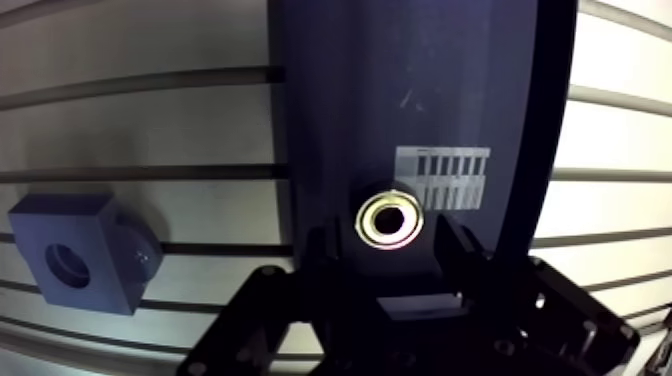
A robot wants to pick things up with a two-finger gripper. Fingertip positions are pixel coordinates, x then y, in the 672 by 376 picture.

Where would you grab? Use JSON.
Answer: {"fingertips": [[343, 197], [425, 225]]}

